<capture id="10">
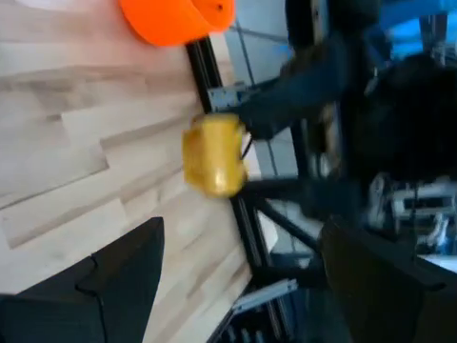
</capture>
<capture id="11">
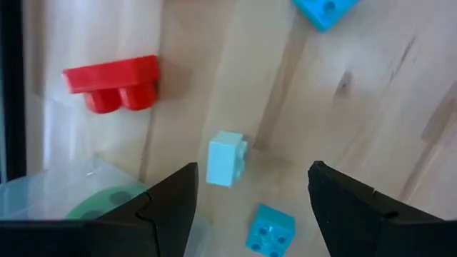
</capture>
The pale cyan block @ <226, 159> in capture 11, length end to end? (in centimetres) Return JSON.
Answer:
{"answer_cm": 4.2}
